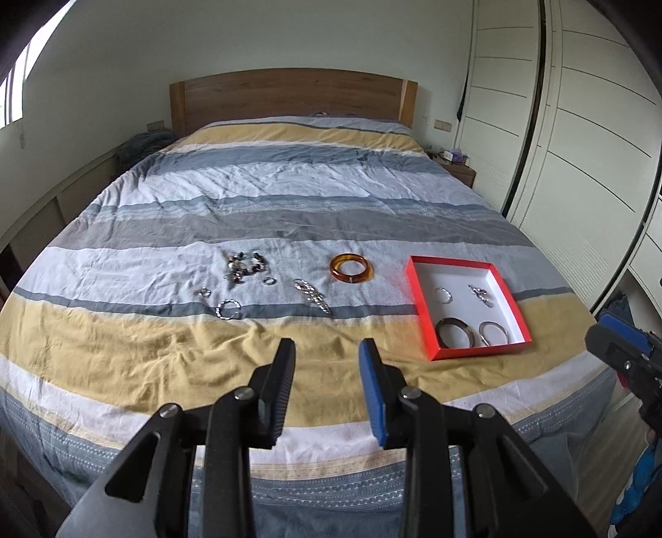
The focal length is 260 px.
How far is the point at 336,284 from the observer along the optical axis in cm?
45.0

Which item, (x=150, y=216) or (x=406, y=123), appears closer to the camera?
(x=150, y=216)

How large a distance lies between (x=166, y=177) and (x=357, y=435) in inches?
43.63

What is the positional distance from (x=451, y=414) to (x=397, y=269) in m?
0.435

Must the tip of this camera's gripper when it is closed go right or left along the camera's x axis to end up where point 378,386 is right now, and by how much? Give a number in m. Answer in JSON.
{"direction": "right", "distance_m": 0.018}

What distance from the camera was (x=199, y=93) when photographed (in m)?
1.306

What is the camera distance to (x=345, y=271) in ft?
1.566

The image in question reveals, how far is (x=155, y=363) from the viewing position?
0.956 ft

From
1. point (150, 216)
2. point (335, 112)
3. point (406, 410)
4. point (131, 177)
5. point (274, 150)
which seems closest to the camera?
point (406, 410)

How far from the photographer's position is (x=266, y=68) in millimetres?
1289

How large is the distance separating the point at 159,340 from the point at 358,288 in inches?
13.59

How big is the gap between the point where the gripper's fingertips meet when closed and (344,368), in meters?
0.210

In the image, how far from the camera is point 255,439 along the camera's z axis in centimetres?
6.4

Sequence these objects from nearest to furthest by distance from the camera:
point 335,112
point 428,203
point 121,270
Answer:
point 121,270, point 428,203, point 335,112

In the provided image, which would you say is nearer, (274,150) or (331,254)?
(331,254)

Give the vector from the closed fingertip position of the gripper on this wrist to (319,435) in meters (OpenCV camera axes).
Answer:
(-0.010, 0.146, 0.124)

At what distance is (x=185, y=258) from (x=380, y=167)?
87.2 cm

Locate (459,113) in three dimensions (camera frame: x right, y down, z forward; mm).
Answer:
(1129, -1421, 1631)

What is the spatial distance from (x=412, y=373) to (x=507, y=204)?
1654mm

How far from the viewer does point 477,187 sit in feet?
5.418

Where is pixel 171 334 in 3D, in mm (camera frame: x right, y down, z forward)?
(-240, 86, 331)

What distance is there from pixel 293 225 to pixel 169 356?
387mm

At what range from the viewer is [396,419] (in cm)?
6.9

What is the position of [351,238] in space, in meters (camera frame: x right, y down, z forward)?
(0.052, -0.088, 0.555)

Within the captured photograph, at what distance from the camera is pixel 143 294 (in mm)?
381

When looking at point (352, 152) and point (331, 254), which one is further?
point (352, 152)

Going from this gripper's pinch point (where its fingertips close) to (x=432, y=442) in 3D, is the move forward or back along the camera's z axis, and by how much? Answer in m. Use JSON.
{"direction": "back", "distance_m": 0.076}
